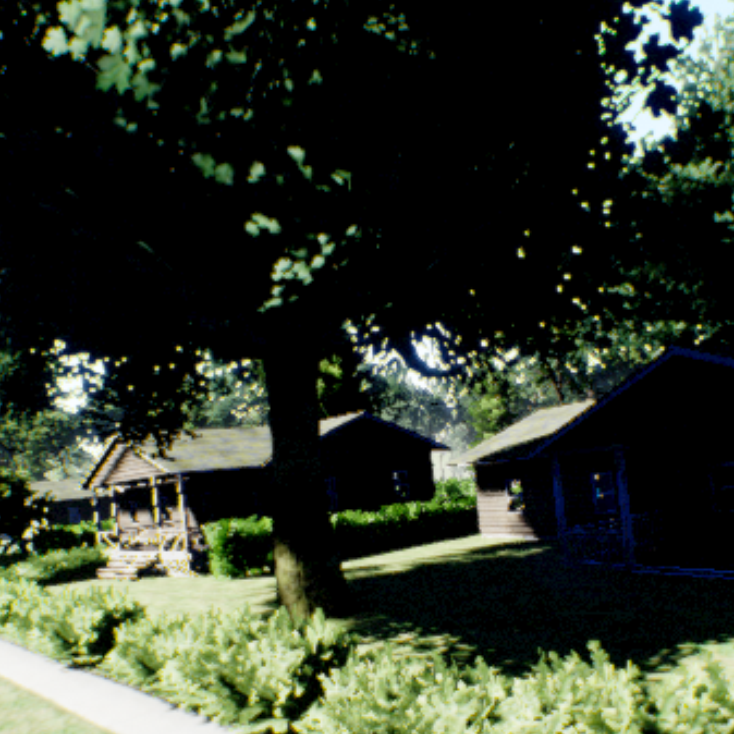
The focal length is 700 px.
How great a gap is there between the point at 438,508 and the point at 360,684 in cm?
2668

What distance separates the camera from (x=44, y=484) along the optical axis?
7731 centimetres

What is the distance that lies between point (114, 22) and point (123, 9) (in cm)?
119

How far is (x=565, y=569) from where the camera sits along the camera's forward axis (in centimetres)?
2008

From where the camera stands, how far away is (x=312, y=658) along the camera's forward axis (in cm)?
919

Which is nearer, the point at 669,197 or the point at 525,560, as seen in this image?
the point at 525,560

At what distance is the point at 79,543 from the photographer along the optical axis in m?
47.1

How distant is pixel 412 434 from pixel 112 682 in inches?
1040

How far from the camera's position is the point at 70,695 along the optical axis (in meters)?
12.2

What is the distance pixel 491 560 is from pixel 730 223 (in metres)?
17.3

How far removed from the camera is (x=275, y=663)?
30.6 ft

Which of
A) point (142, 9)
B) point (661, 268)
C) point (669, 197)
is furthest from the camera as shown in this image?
point (661, 268)

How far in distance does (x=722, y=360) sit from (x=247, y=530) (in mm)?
18696

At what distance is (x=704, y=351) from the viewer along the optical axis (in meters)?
16.2

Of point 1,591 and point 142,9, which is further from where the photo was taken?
point 1,591

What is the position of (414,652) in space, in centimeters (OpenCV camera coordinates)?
(94, 555, 1267)

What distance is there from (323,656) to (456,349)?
34.8 feet

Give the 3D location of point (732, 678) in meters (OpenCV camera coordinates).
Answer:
(5.29, 4.50, 9.10)

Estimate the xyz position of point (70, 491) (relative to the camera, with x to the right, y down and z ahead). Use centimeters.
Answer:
(-3159, 1403, 7604)

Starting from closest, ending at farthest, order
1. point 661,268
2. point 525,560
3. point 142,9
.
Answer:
1. point 142,9
2. point 525,560
3. point 661,268

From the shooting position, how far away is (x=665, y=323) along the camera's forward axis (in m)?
35.6

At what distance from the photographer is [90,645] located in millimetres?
14540

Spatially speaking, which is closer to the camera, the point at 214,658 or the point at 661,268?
the point at 214,658
